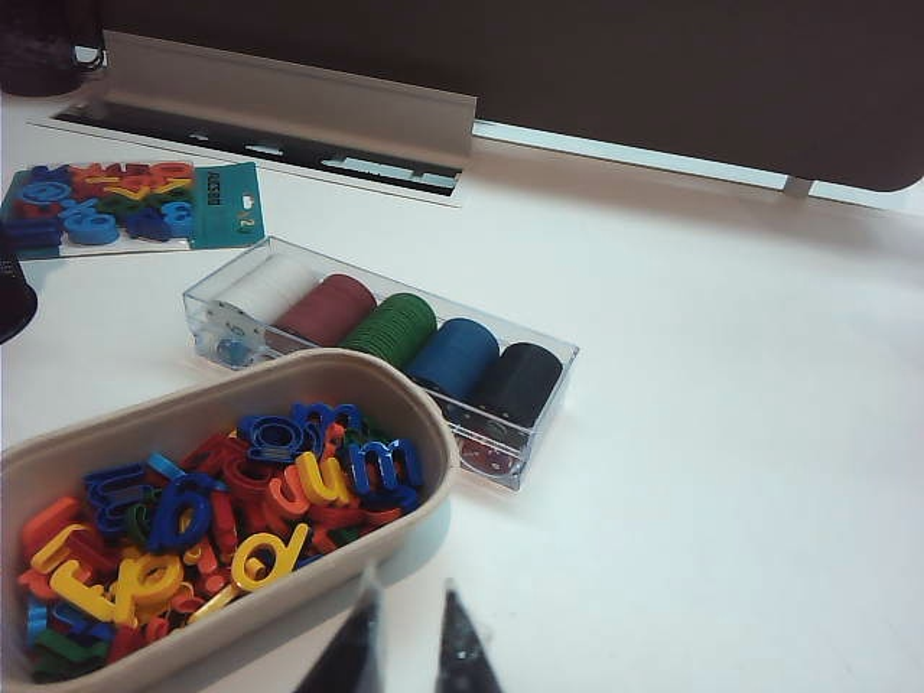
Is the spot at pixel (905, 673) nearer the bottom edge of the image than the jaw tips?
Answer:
Yes.
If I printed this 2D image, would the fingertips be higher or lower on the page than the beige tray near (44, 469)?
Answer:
In the 2D image, the fingertips appear lower than the beige tray near (44, 469).
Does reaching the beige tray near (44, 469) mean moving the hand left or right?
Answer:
Pretty sure it's left.
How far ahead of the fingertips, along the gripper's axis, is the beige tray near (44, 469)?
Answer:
Around 13.3 cm to go.
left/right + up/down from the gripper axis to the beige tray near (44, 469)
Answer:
Move 16.5 cm left and 9.9 cm down.
